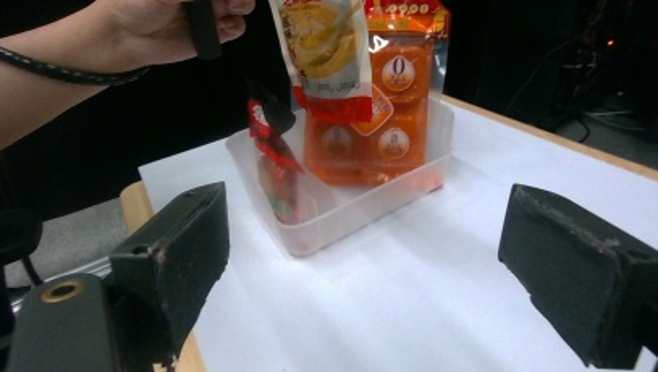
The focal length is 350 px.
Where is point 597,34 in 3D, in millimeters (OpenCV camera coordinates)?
(1222, -688, 1590)

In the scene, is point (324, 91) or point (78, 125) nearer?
point (324, 91)

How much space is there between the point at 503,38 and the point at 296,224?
4.753 ft

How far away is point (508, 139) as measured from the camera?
0.50m

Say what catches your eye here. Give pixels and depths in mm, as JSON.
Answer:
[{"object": "orange pouch", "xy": [392, 97], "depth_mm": 407}, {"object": "bin", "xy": [367, 207], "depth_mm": 367}, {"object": "hanging pouch", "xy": [327, 42], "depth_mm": 235}, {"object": "red packet", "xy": [275, 156], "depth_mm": 333}]

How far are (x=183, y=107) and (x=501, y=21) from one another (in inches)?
50.09

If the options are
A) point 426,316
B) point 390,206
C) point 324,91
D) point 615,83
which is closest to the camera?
point 324,91

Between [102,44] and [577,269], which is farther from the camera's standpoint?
[102,44]

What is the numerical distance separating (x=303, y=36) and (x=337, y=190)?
230 millimetres

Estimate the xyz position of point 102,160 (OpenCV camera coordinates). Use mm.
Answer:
(-824, -91, 1272)

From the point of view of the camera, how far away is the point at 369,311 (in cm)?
30.2

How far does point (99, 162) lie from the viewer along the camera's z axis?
1272mm

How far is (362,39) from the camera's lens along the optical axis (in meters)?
0.23

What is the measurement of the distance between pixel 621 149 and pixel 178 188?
1.79 meters

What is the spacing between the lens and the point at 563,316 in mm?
73

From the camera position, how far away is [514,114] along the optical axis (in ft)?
5.10

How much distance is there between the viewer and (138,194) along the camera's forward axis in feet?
1.71

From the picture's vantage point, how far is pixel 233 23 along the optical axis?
32.0cm
